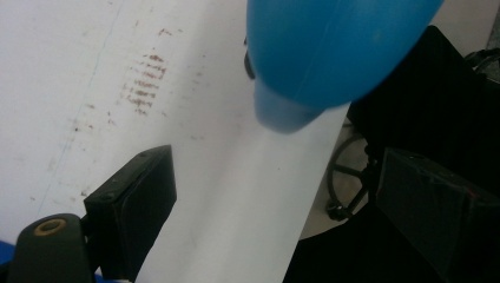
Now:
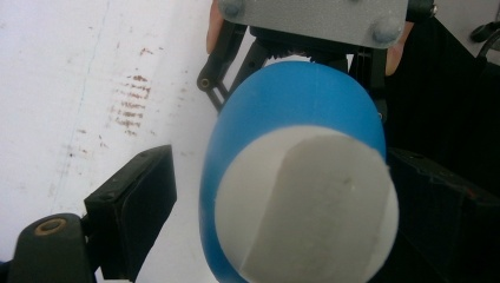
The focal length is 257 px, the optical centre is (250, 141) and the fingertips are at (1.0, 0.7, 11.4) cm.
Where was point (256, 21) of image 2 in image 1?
out of view
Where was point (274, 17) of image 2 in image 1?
out of view
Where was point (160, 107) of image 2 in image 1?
[174, 89]
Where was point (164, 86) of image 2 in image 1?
[180, 68]
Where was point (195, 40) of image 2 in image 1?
[215, 26]
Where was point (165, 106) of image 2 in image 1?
[179, 88]
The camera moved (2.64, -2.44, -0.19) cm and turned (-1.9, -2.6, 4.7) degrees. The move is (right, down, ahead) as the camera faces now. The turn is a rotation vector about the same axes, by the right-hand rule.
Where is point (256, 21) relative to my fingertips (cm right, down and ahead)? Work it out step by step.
Same point in image 1: out of view, so can't triangulate
Depth ≈ 13.4 cm
Right of the camera = (x - centre x) × depth / focal length = (256 - 250) × 13.4 / 257 = 0.3 cm
Down from the camera = (y - centre y) × depth / focal length = (21 - 141) × 13.4 / 257 = -6.3 cm
Offset = (right, down, depth) - fingertips = (0.3, -6.3, 13.4) - (1.0, 0.7, 11.4) = (-0.7, -7.0, 2.0) cm
Would the fingertips close on that exact spot? no
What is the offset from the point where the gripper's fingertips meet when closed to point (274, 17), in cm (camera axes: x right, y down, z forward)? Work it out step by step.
Same point in image 1: out of view, so can't triangulate
Depth ≈ 13.2 cm
Right of the camera = (x - centre x) × depth / focal length = (274 - 250) × 13.2 / 257 = 1.2 cm
Down from the camera = (y - centre y) × depth / focal length = (17 - 141) × 13.2 / 257 = -6.4 cm
Offset = (right, down, depth) - fingertips = (1.2, -6.4, 13.2) - (1.0, 0.7, 11.4) = (0.2, -7.1, 1.8) cm
Would the fingertips close on that exact spot? no
